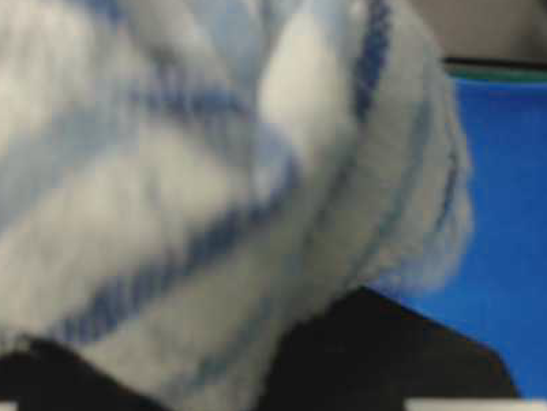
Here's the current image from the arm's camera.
What's the depth of the surface at column 497, row 286 in this frame?
Roughly 48.4 cm.
What's the depth of the surface at column 478, row 324 in this frame?
Roughly 46.4 cm.
What's the depth of the surface at column 535, row 60 in this frame?
Roughly 60.6 cm.
What's the depth of the surface at column 497, row 185 in this frame?
Roughly 53.6 cm.
What's the depth of the surface at column 543, row 216 in this frame?
Roughly 52.4 cm.
What's the depth of the surface at column 484, row 303 in this frame?
Roughly 47.3 cm.
What's the range from the camera to the surface at column 543, row 348?
About 46.0 cm.
Based on this photo, what's the distance between the surface at column 497, row 185 and the surface at column 478, row 324?
Roughly 10.7 cm.
